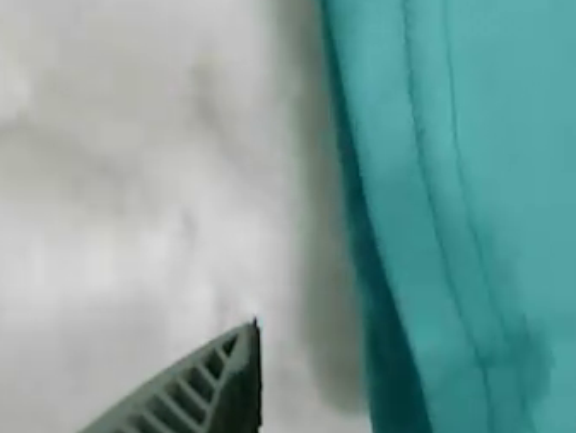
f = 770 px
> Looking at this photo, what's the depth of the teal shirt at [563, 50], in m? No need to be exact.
0.12 meters.
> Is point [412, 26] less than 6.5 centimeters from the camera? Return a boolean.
False
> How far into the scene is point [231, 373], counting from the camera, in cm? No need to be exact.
12 centimeters from the camera.
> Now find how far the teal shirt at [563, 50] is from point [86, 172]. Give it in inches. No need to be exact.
Just about 3 inches.
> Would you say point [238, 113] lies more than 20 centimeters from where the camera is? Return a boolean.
False
